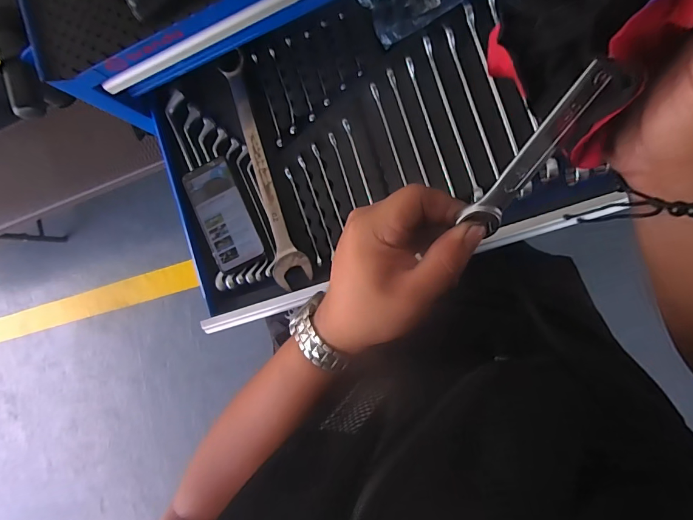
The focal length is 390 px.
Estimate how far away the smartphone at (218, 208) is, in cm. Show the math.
Edge pixels: (201, 166), (243, 264)
Physical span parallel to the image plane ≈ 15.8 cm
Apparent span = √((243 - 201)² + (264 - 166)²) = 107 px
Distance = focal length × physical span / apparent span = 390 × 15.8 / 107 = 57.6 cm
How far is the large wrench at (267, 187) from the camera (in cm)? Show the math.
Edge pixels: (220, 67), (292, 292)
Physical span parallel to the image plane ≈ 34.0 cm
Apparent span = √((292 - 220)² + (292 - 67)²) = 236 px
Distance = focal length × physical span / apparent span = 390 × 34.0 / 236 = 56.2 cm
